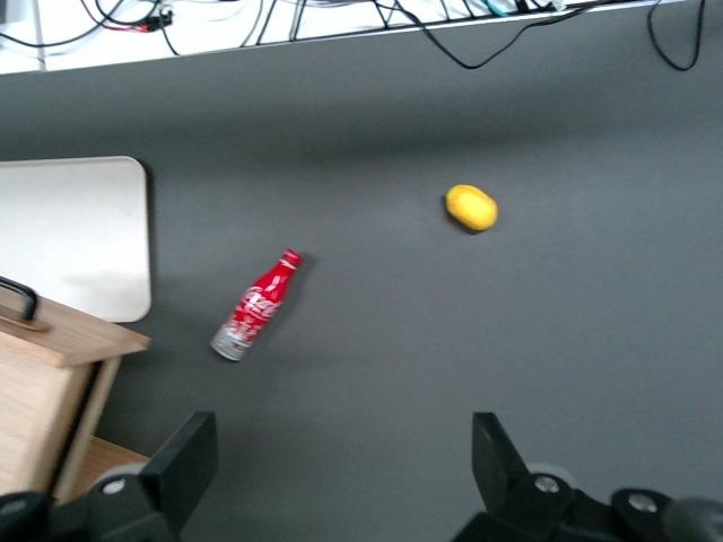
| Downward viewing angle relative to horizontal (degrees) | 87 deg |
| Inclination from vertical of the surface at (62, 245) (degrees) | 89 deg |
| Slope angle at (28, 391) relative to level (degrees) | 7 deg |
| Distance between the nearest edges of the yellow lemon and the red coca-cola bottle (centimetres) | 23.5cm |
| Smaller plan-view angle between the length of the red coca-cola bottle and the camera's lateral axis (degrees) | 52 deg |
